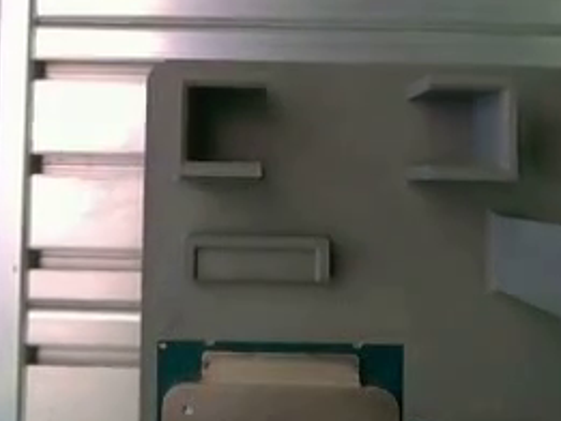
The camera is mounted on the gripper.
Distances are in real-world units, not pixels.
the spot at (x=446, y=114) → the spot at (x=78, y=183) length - 16 centimeters
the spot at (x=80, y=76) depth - 36 centimeters
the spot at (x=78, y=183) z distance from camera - 36 centimeters
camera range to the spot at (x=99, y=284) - 36 centimeters
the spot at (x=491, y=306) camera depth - 36 centimeters
